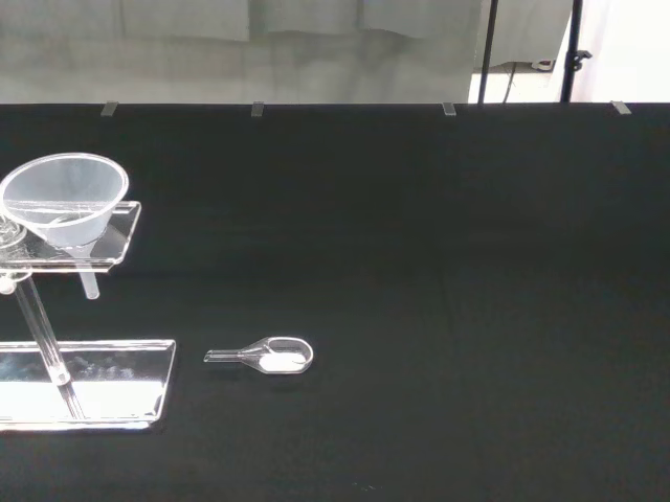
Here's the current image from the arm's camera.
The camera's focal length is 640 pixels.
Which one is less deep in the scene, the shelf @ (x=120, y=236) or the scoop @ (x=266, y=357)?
The shelf.
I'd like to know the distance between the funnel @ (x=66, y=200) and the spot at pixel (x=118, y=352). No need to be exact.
20 centimetres.
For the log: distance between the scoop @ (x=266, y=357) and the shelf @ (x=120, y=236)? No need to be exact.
21 centimetres.
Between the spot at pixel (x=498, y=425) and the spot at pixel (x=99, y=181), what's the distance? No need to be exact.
40 centimetres.
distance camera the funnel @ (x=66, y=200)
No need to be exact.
50 centimetres.
